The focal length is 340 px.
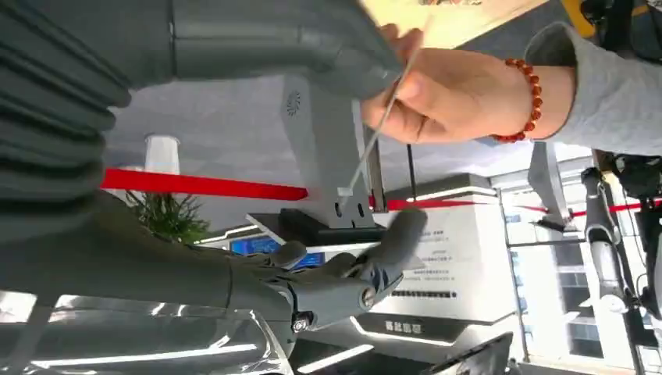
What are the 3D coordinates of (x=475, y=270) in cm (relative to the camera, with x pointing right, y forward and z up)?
(207.7, 484.9, -116.4)

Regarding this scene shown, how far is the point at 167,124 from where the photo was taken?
2.59m

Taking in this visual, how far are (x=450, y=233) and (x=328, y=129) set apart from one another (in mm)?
4428

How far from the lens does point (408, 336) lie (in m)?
5.54

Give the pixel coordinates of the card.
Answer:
[372,141]

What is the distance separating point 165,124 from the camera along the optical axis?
8.492 feet

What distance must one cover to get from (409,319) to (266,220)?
16.813 feet

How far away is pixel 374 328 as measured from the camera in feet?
19.77

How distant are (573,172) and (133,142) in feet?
16.84

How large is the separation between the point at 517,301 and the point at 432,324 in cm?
139.0

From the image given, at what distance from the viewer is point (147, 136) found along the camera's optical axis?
279.1 cm

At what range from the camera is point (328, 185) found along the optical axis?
1091mm

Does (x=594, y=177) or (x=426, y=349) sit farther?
(x=426, y=349)

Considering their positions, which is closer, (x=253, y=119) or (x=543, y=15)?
(x=543, y=15)

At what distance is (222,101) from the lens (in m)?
2.32

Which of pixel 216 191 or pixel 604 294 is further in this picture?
pixel 604 294

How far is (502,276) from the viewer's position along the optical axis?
5082 millimetres

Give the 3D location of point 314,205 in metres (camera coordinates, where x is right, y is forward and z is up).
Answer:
(-0.056, 1.100, -0.049)
